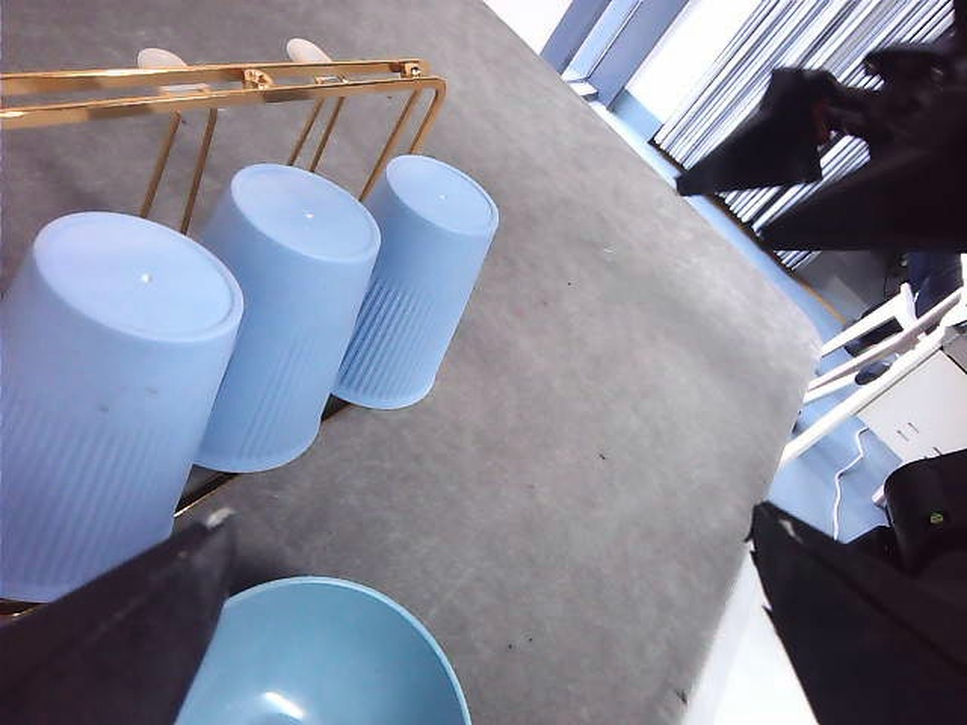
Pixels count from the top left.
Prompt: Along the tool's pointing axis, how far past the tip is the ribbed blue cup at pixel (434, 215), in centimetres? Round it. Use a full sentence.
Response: Only counting the approach direction, the ribbed blue cup at pixel (434, 215) is forward of the fingertip plane by 20 cm.

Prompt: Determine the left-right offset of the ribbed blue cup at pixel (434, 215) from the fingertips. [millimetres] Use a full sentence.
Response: To line the gripper up with the ribbed blue cup at pixel (434, 215), it needs to move 27 mm left.

